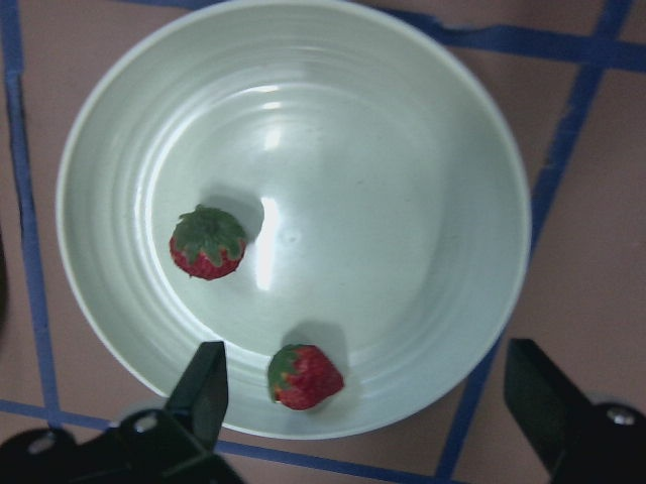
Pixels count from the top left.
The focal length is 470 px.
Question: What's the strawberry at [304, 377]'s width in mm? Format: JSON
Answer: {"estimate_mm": 32}

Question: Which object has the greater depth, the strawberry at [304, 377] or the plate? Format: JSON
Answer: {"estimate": "strawberry"}

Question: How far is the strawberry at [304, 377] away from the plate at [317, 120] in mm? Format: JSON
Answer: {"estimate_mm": 121}

